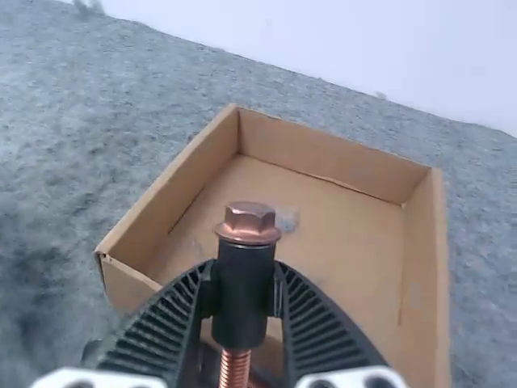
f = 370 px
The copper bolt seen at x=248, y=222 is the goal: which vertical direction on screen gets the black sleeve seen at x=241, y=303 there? Up.
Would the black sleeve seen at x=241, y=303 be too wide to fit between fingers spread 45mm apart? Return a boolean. False
